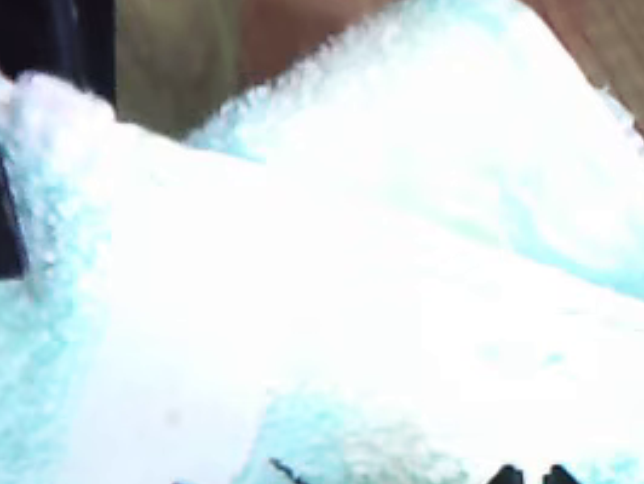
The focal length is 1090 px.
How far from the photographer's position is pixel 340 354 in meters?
0.16

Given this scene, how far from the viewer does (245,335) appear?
0.16 metres

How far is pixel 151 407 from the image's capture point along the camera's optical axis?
0.17 m

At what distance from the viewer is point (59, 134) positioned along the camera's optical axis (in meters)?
0.14

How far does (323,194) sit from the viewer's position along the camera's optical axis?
0.16m

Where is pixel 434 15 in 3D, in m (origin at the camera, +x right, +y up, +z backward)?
(0.017, 0.034, -0.166)

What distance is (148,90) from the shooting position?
0.784ft

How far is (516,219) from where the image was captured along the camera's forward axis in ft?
0.54

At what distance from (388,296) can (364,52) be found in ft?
0.12

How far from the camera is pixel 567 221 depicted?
164 millimetres

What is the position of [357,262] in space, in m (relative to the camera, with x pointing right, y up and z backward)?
(0.005, -0.003, -0.155)

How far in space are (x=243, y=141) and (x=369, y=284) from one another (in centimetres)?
2.8

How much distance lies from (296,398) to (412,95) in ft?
0.16

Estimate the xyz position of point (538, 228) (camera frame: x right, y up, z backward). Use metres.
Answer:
(0.033, 0.002, -0.164)

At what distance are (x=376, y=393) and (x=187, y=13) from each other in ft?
0.38

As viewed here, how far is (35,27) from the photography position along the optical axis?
0.474ft
